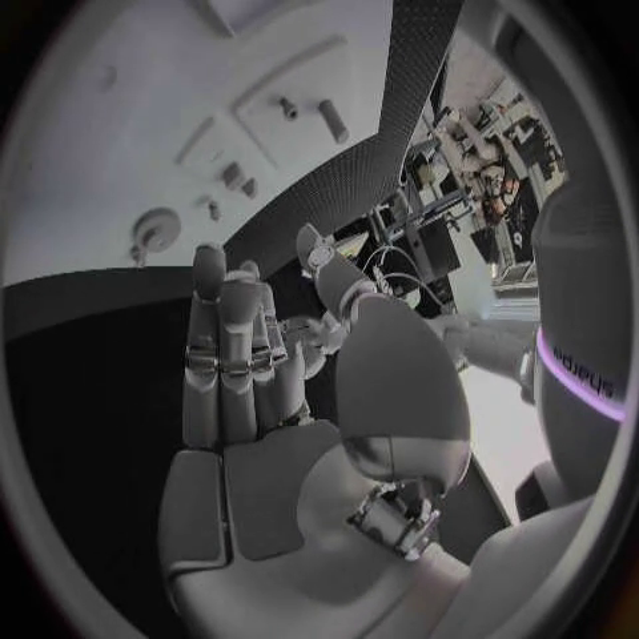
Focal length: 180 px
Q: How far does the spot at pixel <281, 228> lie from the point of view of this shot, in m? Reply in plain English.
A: The spot at pixel <281, 228> has a depth from the camera of 0.390 meters.
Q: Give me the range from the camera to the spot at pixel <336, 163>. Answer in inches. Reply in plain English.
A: Looking through the camera, the spot at pixel <336, 163> is about 10.1 inches away.
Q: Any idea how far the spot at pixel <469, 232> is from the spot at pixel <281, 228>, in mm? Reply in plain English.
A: distance from the spot at pixel <469, 232> to the spot at pixel <281, 228> is roughly 3197 millimeters
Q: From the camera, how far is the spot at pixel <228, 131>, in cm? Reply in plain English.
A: The spot at pixel <228, 131> is at a depth of 12.1 centimeters.
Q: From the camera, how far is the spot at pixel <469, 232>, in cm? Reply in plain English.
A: The spot at pixel <469, 232> appears at a camera distance of 208.7 centimeters.
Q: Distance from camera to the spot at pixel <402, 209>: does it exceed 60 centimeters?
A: yes
